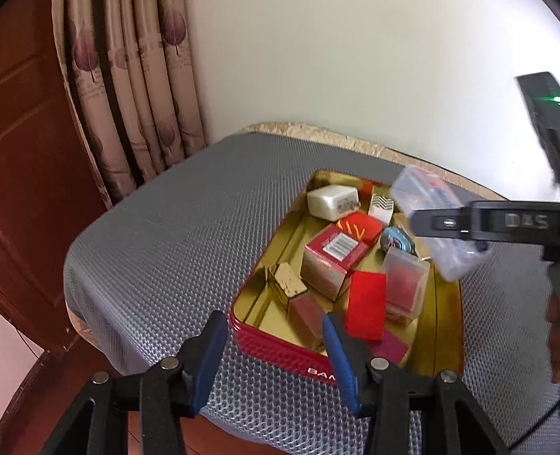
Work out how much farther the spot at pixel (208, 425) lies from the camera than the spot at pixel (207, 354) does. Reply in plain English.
The depth of the spot at pixel (208, 425) exceeds that of the spot at pixel (207, 354) by 44.6 cm.

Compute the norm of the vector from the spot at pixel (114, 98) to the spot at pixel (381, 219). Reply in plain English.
The 3D distance between the spot at pixel (114, 98) and the spot at pixel (381, 219) comes to 72.2 cm.

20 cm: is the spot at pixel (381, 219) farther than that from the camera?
Yes.

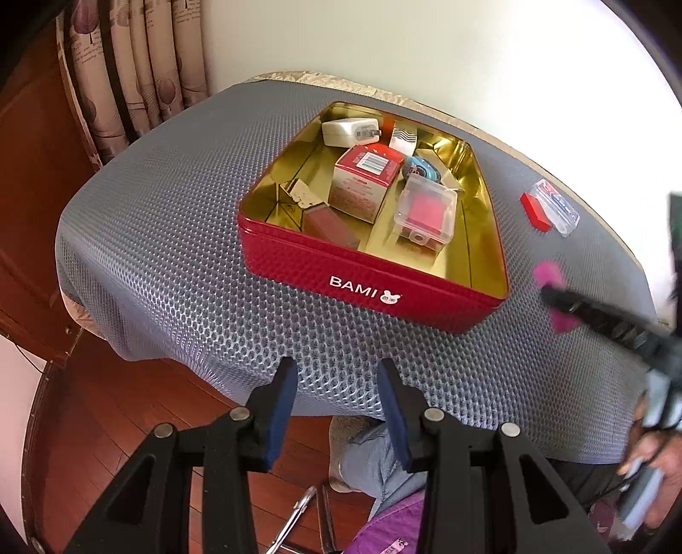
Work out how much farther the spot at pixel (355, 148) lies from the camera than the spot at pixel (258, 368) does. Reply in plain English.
The depth of the spot at pixel (355, 148) exceeds that of the spot at pixel (258, 368) by 3.4 cm.

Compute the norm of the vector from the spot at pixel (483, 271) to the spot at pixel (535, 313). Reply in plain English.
The 3D distance between the spot at pixel (483, 271) and the spot at pixel (535, 313) comes to 9.5 cm.

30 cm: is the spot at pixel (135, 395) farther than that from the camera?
Yes.

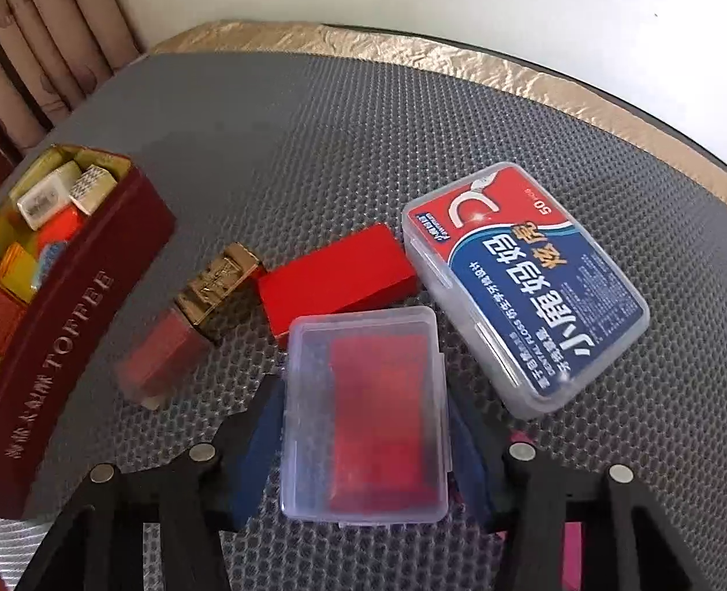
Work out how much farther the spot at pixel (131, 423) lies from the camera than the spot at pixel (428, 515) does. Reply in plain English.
The depth of the spot at pixel (131, 423) exceeds that of the spot at pixel (428, 515) by 3.9 cm.

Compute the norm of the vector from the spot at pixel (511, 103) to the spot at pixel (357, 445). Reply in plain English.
The 3D distance between the spot at pixel (511, 103) and the spot at pixel (357, 445) comes to 23.0 cm.

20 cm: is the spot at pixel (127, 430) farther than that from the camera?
No.

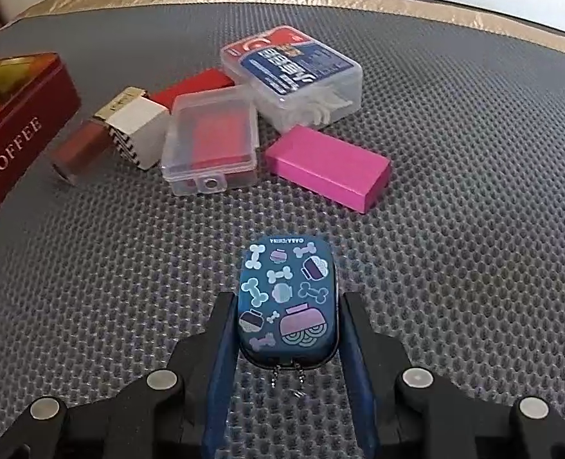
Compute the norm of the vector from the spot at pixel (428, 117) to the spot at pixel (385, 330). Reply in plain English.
The 3D distance between the spot at pixel (428, 117) and the spot at pixel (385, 330) comes to 14.6 cm.

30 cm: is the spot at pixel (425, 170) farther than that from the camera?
No.

